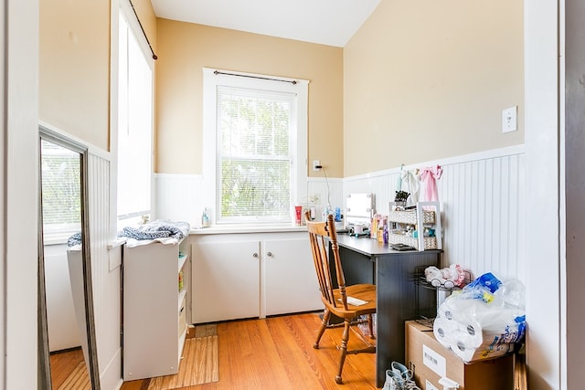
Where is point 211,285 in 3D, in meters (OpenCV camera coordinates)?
(-0.70, 0.78, 2.46)

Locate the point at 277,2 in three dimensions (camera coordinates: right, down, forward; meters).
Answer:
(-0.13, -1.62, 2.38)

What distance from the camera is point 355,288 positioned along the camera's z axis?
6.88 ft

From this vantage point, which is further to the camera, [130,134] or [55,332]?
[130,134]

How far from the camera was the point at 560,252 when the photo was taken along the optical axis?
107cm

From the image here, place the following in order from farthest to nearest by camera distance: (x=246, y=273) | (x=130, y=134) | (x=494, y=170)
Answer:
1. (x=246, y=273)
2. (x=130, y=134)
3. (x=494, y=170)

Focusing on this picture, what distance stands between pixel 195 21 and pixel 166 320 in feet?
8.40

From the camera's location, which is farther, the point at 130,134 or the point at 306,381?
the point at 130,134

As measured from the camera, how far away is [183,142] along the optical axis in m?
2.65

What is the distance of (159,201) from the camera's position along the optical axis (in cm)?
258

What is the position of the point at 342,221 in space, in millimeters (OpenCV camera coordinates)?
(516, 274, 2939)

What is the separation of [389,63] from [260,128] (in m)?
1.31

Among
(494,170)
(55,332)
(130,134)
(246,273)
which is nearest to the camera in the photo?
(55,332)

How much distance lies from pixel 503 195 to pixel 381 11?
6.12 ft

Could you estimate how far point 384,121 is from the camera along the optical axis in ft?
7.68

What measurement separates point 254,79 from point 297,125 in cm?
61

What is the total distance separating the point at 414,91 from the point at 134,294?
2264 millimetres

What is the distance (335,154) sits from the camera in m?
3.04

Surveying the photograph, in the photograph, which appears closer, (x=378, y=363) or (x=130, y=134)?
(x=378, y=363)

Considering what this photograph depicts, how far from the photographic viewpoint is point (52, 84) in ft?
3.30

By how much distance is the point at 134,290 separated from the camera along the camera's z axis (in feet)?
5.65

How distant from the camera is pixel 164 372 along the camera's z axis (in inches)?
69.2

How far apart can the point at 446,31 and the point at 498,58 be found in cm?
45
